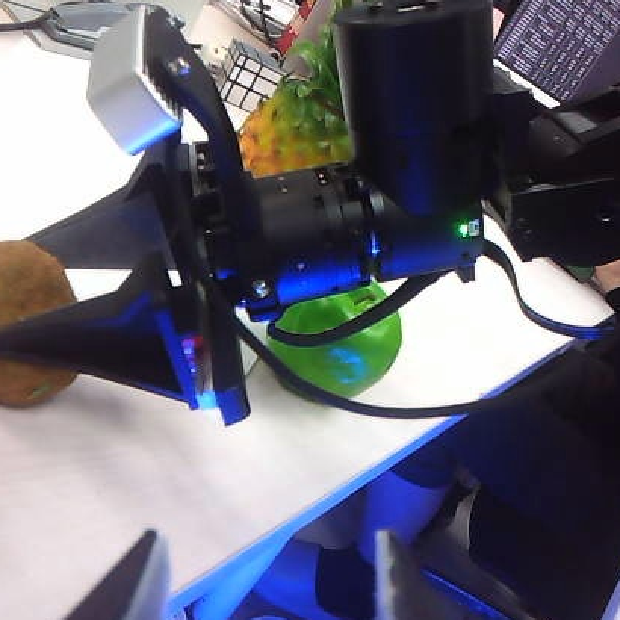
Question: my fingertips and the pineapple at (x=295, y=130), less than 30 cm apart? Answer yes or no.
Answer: no

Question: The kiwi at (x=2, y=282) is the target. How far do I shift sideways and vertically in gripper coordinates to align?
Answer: 13.1 cm to the left; 6.4 cm down

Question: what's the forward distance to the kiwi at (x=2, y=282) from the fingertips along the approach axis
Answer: 18.1 cm

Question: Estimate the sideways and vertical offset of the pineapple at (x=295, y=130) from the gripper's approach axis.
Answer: 2.4 cm to the left; 7.2 cm down

